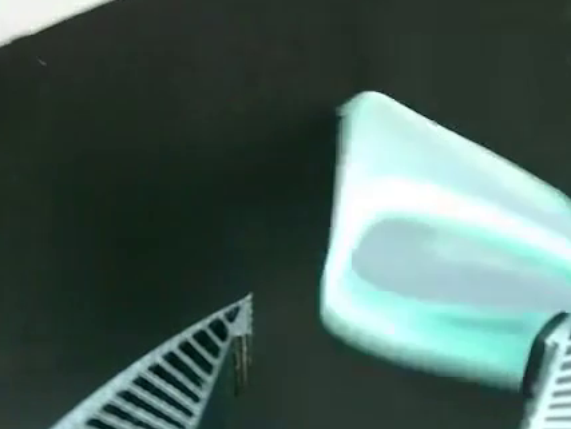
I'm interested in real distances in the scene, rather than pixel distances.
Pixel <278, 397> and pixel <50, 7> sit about 14.7 inches from each other.
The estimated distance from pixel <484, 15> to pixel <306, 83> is 4.3 inches.
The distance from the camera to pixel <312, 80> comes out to 14.7 inches.
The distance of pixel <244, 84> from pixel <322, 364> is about 7.2 inches.
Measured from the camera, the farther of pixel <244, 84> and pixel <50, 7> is pixel <50, 7>.
